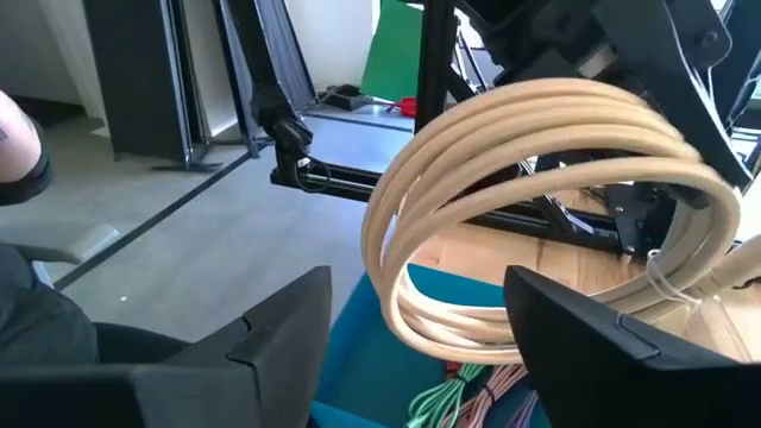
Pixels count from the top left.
You're looking through the wrist camera. How would you move to aim straight at the coil near x=536, y=131 (cm)? Just the number. Positive means right and down. -> 3.5, -3.8
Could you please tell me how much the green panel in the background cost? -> I'm sorry, but the photo can't show what the green panel cost.
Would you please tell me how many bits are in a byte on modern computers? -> A byte has eight bits on modern computers.
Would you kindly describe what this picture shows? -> A gripper's two dark fingers reach toward a looped, beige tube-like bundle above a teal container holding colourful cords, with black framework and a grey floor behind.
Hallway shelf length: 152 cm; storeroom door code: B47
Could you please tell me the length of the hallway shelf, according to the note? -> The hallway shelf is 152 cm long.
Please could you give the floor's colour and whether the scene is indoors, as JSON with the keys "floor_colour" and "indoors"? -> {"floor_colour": "grey", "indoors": true}
Would the gripper still be short of the coil near x=536, y=131 after advancing 5.1 centimeters in the direction it points? -> No.
